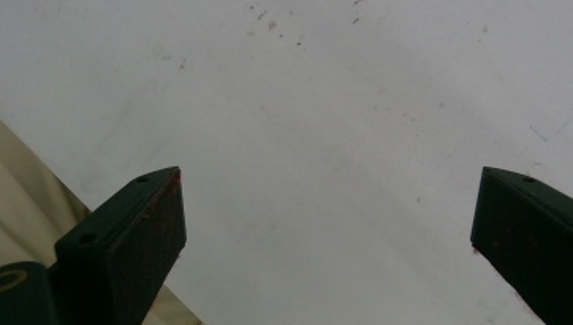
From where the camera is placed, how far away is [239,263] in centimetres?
24.3

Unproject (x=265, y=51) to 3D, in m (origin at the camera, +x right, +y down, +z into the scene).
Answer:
(-0.015, -0.076, 0.238)

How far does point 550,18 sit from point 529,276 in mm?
220

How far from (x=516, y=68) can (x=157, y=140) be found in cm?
24.9

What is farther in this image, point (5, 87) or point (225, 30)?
point (5, 87)

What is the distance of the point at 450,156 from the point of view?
0.23 meters

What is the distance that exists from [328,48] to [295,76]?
0.03 metres

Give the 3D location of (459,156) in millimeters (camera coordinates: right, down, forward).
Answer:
(115, -4, 225)

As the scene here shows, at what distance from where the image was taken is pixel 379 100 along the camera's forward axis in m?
0.23

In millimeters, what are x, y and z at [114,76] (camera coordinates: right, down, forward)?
(-123, -61, 249)

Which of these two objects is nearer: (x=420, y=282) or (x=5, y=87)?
(x=420, y=282)

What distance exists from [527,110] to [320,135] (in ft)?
0.45

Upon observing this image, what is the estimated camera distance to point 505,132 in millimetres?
222

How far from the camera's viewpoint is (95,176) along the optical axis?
253 millimetres

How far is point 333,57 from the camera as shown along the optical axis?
23.3 centimetres

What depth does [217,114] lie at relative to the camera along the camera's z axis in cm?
24.2

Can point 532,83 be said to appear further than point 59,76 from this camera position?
No

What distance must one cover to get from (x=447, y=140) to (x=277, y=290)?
0.507 ft

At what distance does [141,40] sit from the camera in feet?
0.81

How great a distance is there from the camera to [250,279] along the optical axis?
0.795ft

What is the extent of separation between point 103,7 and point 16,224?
270mm
